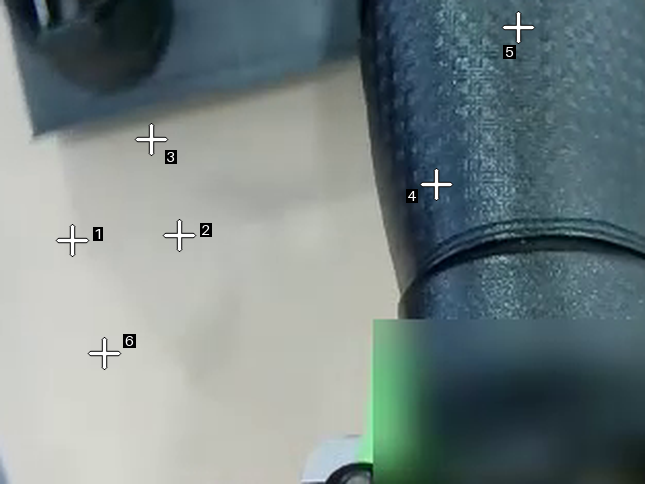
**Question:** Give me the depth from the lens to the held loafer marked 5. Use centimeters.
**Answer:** 14.5 cm

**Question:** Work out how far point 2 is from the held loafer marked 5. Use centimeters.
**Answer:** 30.6 cm

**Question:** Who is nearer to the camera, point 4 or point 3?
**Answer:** point 4

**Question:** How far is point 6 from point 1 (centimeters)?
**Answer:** 6.8 cm

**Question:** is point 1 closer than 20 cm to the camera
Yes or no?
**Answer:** no

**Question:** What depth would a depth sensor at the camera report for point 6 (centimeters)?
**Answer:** 42.4 cm

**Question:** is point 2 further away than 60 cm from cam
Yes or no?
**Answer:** no

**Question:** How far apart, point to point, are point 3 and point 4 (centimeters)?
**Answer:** 30.8 cm

